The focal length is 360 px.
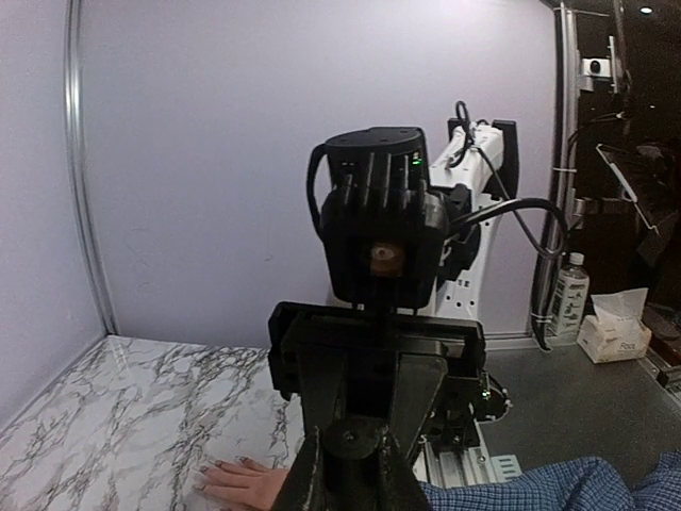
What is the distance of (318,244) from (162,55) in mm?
509

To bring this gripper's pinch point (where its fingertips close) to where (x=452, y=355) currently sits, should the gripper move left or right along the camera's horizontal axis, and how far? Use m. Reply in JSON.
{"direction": "right", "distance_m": 0.048}

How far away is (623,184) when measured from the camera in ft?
1.556

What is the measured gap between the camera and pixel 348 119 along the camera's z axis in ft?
2.000

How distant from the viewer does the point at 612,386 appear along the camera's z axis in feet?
1.689

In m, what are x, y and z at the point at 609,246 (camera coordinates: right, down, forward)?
(0.574, -0.036, 0.644)

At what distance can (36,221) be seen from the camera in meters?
0.541

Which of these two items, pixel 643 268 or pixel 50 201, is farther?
pixel 643 268

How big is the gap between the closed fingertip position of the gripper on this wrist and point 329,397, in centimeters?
3.7

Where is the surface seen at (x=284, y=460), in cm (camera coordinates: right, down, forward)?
(-8.5, 26.8, 43.3)

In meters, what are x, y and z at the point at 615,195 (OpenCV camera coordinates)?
(0.570, -0.143, 0.609)

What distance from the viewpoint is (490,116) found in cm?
58.9

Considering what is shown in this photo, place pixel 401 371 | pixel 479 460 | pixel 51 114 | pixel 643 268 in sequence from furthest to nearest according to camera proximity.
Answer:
pixel 643 268 → pixel 51 114 → pixel 479 460 → pixel 401 371

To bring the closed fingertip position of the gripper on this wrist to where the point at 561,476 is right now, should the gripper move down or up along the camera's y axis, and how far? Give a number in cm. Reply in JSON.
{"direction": "down", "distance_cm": 20.9}

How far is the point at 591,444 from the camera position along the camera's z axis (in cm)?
40.6

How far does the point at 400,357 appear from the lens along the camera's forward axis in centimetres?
14.1

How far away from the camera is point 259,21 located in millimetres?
555

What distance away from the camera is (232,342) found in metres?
0.766

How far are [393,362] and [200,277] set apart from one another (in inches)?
26.30

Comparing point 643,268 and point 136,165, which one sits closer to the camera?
point 136,165

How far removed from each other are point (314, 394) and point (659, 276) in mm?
1517

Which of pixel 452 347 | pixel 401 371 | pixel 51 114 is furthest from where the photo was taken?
pixel 51 114

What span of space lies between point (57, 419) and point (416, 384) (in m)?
0.658

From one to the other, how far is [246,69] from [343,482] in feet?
2.241

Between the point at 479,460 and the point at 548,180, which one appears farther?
the point at 548,180

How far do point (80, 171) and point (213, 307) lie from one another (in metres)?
0.448

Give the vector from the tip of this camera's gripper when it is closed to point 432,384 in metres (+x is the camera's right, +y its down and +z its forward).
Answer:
(0.032, -0.006, 0.039)
